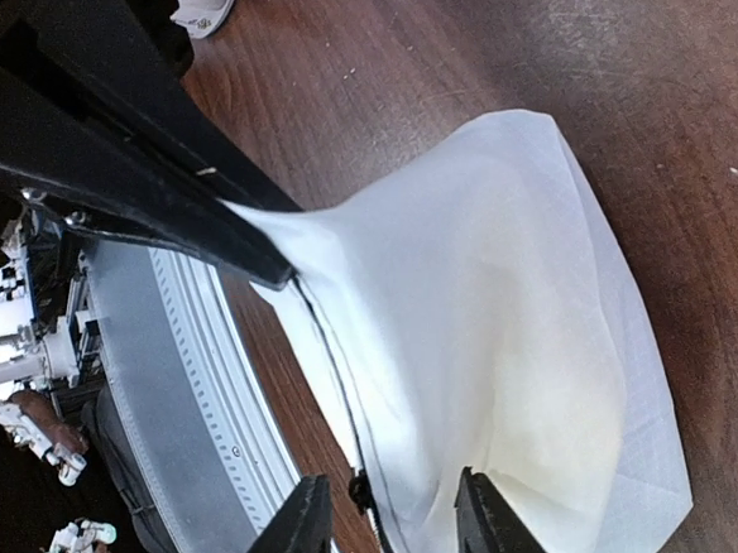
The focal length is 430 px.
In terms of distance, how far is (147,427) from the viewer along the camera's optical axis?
1.852 ft

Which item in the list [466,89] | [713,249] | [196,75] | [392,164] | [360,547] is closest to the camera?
[713,249]

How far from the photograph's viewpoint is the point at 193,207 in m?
0.074

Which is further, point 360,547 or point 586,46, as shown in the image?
point 360,547

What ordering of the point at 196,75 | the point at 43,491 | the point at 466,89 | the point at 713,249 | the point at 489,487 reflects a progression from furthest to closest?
the point at 43,491, the point at 196,75, the point at 466,89, the point at 713,249, the point at 489,487

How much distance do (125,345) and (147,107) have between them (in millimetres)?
604

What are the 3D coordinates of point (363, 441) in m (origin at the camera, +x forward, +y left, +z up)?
(0.087, 0.001, -0.035)

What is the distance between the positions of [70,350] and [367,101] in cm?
100.1

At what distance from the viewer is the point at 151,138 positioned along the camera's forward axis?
0.070 metres

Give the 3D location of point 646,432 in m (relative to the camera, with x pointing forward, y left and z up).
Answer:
(0.134, -0.106, -0.061)

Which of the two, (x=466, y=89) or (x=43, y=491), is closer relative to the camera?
(x=466, y=89)

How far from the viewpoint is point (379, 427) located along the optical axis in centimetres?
8.5

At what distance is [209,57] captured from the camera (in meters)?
0.313

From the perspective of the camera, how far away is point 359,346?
0.082 meters

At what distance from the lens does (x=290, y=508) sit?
0.253ft

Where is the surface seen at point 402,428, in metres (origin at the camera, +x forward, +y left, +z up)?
(0.084, -0.007, -0.031)

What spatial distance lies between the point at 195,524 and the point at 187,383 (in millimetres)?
276

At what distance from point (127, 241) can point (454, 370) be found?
0.091 metres

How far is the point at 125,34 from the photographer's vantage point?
6.5 cm

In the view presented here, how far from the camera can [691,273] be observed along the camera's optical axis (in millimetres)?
122

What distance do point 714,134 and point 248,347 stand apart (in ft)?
1.033

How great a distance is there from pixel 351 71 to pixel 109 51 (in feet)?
0.553

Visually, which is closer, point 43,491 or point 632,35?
point 632,35
